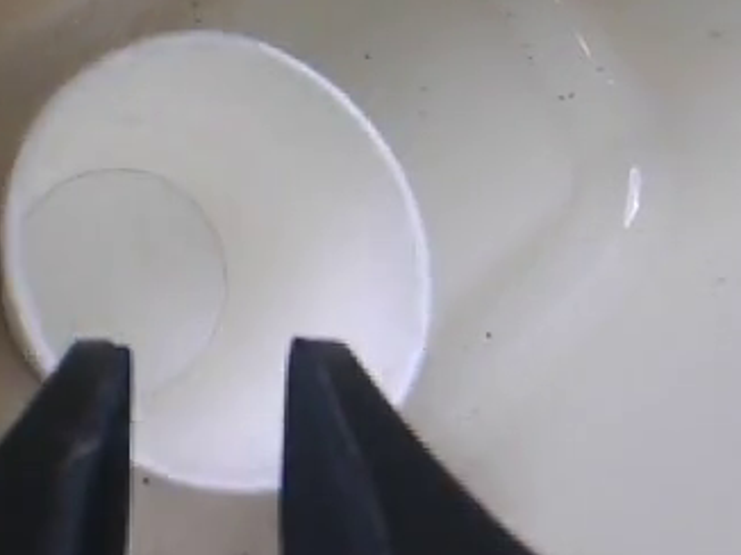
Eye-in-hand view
<question>What's the spacing between the jaw tips and the white paper cup at (219, 262)? Answer in centimetres. Round it. Leave out the unit.</question>
<answer>13</answer>
